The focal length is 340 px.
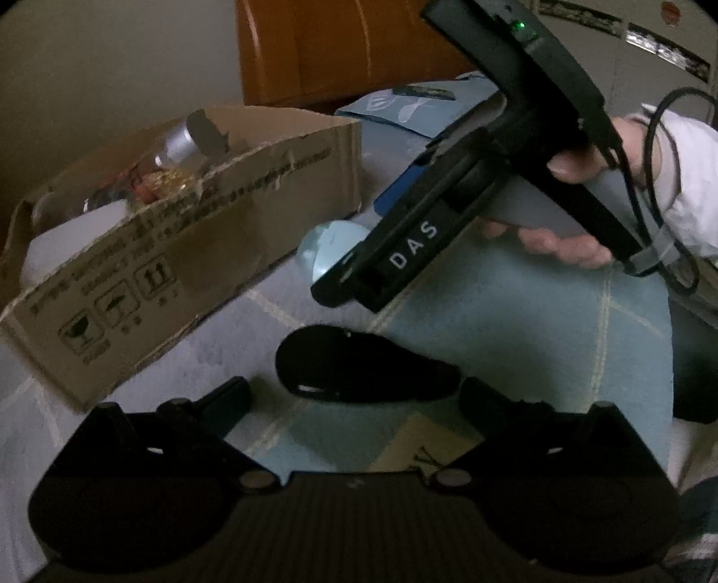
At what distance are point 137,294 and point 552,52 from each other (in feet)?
0.615

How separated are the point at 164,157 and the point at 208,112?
0.208 metres

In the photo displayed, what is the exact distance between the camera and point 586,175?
0.328 feet

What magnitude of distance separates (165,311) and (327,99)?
79.2 cm

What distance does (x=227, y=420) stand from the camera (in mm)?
118

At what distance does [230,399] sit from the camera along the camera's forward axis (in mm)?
121

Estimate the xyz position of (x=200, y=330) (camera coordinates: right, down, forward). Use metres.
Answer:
(-0.088, 0.015, 0.173)

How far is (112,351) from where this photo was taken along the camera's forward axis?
0.134 metres

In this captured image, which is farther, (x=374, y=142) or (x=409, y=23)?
(x=409, y=23)

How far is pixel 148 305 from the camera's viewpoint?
0.144 m

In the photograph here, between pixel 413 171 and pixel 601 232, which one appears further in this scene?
pixel 413 171

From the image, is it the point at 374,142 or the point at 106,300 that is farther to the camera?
the point at 374,142

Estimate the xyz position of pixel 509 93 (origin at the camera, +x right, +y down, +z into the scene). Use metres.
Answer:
(0.052, -0.071, 0.089)

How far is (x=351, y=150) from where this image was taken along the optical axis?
0.682ft

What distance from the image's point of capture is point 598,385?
0.480ft

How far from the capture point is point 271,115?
0.843 feet

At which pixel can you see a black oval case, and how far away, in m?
[363,368], 0.145 m

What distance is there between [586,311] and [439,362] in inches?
4.78
